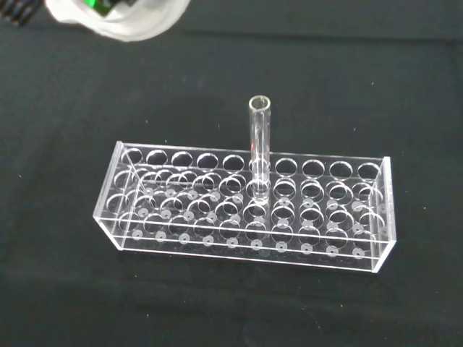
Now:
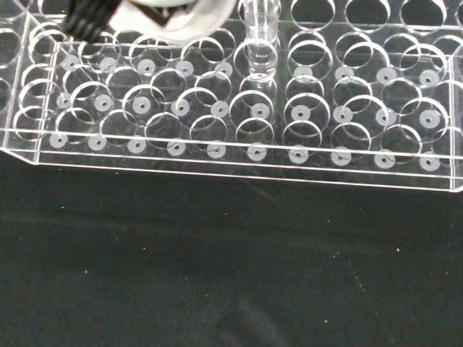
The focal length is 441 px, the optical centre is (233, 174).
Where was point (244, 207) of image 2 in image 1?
[248, 277]
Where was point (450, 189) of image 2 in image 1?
[372, 269]
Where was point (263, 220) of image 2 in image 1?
[260, 286]
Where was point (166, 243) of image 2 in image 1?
[199, 299]
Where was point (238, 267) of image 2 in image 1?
[243, 314]
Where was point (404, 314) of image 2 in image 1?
[346, 346]
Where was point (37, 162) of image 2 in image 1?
[123, 247]
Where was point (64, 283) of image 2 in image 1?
[134, 322]
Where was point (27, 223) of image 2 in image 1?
[113, 284]
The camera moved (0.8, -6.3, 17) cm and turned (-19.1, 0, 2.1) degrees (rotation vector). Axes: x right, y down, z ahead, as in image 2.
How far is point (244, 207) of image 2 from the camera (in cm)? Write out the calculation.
Same point in image 1: (248, 277)
Lens distortion: small
Without the rotation = (248, 277) rotated by (19.1, 0, -2.1) degrees = (249, 127)
Shift in y = 127 - 207 = -80 px
Pixels from centre = 127 - 174 = -47 px
Depth = (focal length · move down - pixels from centre · move ahead) / shift = (441 · (-6.3) - (-47) · 17) / (-80) = (-2778.3 - (-799)) / (-80) = -1979.3 / (-80) = 24.7 cm
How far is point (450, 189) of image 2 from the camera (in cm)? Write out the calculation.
Same point in image 1: (372, 269)
Lens distortion: small
Without the rotation = (372, 269) rotated by (19.1, 0, -2.1) degrees = (371, 115)
Shift in x = 371 - 450 = -79 px
Pixels from centre = 371 - 233 = 138 px
Depth = (focal length · move right - pixels from centre · move ahead) / shift = (441 · 0.8 - 138 · 17) / (-79) = (352.8 - 2346) / (-79) = -1993.2 / (-79) = 25.2 cm
